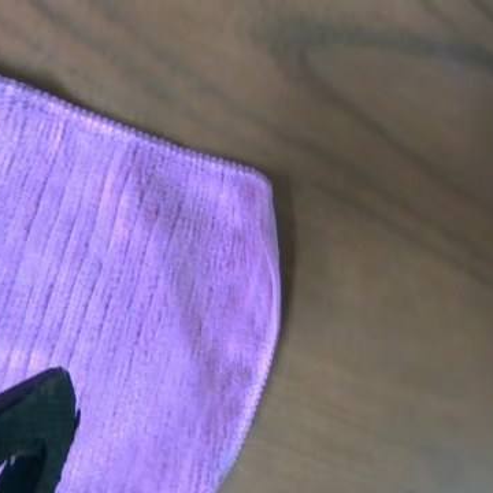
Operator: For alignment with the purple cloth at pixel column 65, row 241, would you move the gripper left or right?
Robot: left
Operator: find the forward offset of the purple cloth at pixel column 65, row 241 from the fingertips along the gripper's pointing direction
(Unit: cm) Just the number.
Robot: 8.7
